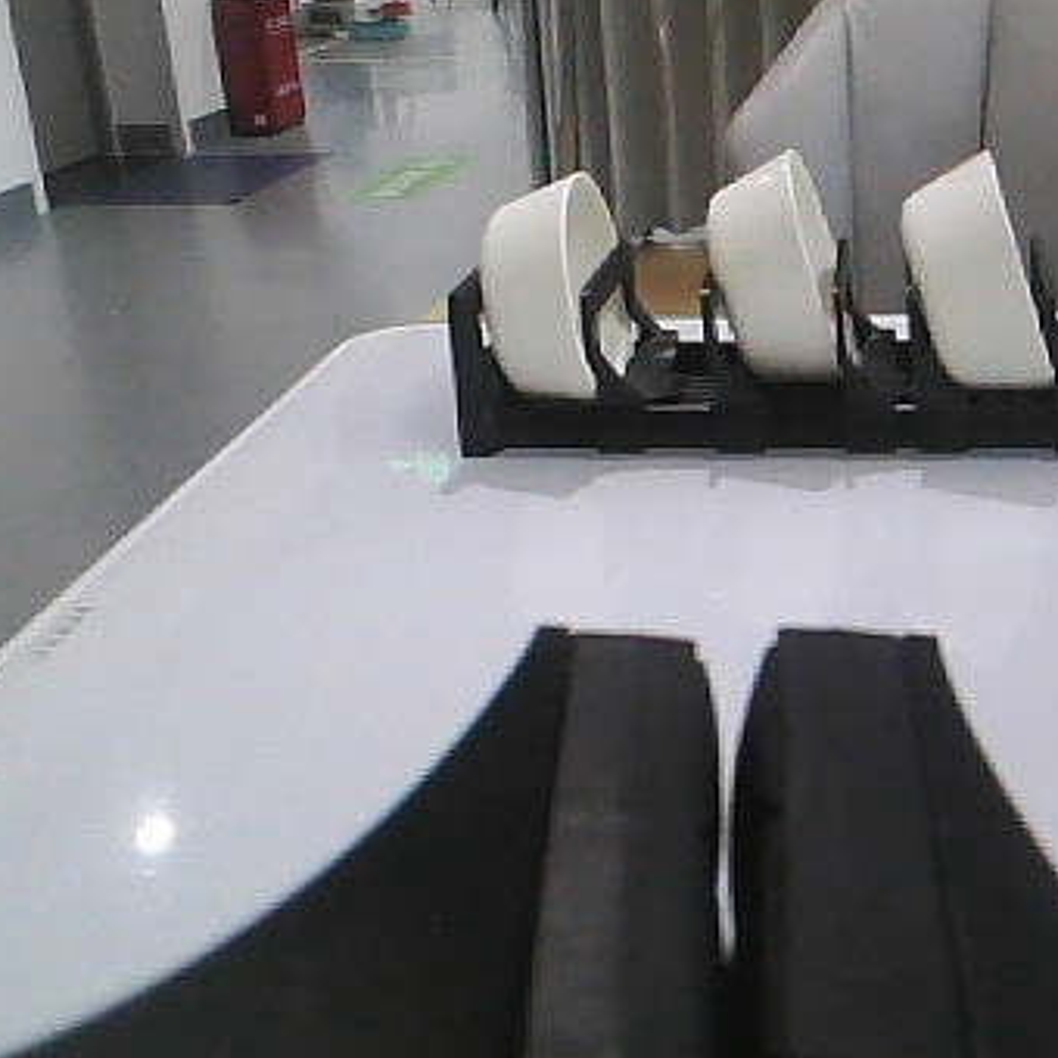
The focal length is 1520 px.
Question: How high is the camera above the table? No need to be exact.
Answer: The camera is 27 centimeters above the table.

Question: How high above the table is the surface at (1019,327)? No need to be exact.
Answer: Measured up from the table, the surface at (1019,327) is at 6 centimeters.

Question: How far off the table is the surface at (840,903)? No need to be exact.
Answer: Measured up from the table, the surface at (840,903) is at 21 centimeters.

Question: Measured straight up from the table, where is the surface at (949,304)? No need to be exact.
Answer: Measured up from the table, the surface at (949,304) is at 7 centimeters.

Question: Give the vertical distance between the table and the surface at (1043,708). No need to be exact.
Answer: The surface at (1043,708) is 0 centimeters above the table.

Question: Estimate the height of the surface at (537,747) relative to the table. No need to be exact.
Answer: Measured up from the table, the surface at (537,747) is at 22 centimeters.

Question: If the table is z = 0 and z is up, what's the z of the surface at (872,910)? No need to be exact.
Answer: The surface at (872,910) is 21 centimeters above the table.

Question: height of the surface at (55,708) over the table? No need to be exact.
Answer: Measured up from the table, the surface at (55,708) is at 0 centimeters.

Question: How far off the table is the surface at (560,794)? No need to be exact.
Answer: Relative to the table, the height of the surface at (560,794) is 22 centimeters.

